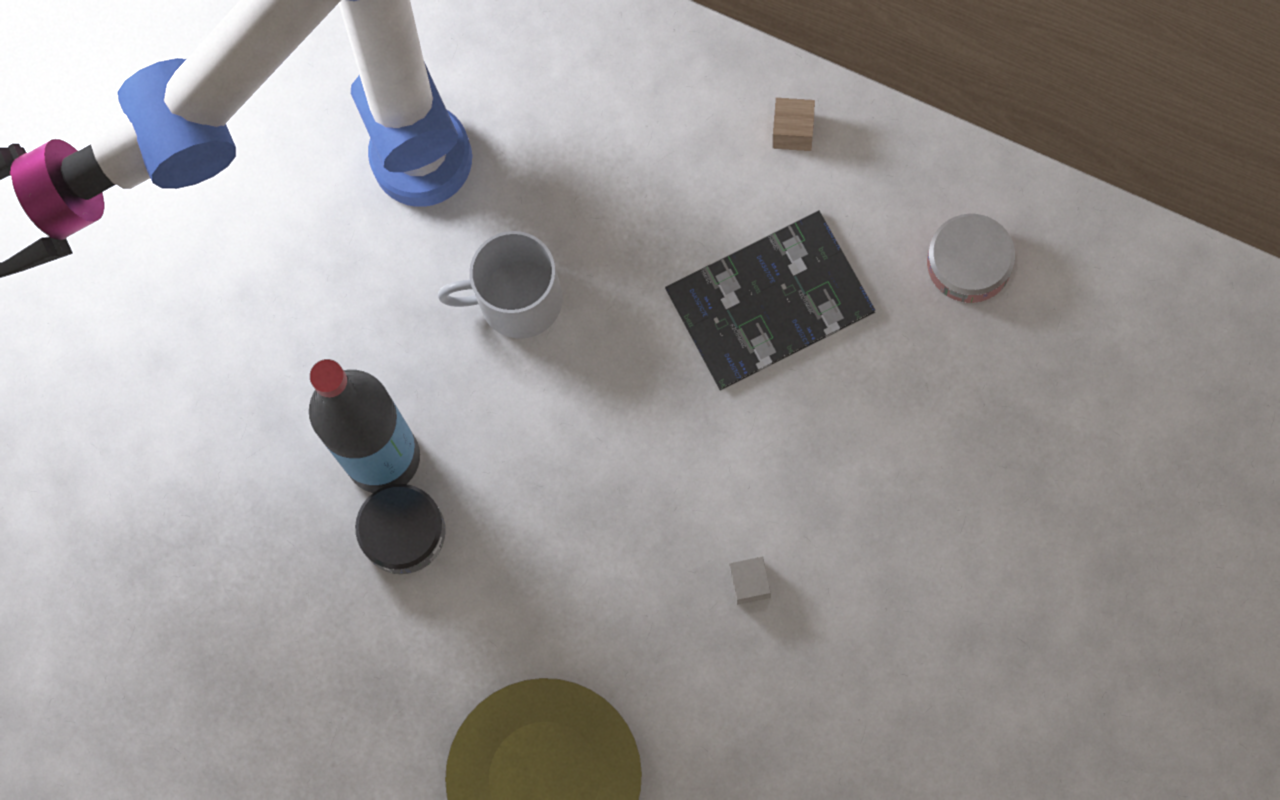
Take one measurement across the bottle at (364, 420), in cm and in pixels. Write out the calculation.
Actual size ≈ 7.3 cm
Edge pixels: (326, 446), (393, 402)
Size in pixels = √((393 − 326)² + (446 − 402)²) = 80 px
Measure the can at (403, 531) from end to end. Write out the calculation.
Actual size ≈ 8.9 cm
Edge pixels: (369, 497), (432, 560)
Size in pixels = √((432 − 369)² + (560 − 497)²) = 89 px
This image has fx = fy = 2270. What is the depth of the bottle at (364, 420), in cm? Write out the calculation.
Depth = focal length × actual size / size in pixels = 2270 × 7.3 / 80 = 207.1 cm
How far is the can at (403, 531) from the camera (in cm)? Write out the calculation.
Depth = focal length × actual size / size in pixels = 2270 × 8.9 / 89 = 227.0 cm
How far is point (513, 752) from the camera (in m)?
2.177
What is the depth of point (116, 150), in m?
1.980
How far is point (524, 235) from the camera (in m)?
2.223
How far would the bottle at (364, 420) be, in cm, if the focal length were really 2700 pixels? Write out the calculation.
Depth = focal length × actual size / size in pixels = 2700 × 7.3 / 80 = 246.4 cm
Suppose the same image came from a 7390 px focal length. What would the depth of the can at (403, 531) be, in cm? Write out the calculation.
Depth = focal length × actual size / size in pixels = 7390 × 8.9 / 89 = 739.0 cm
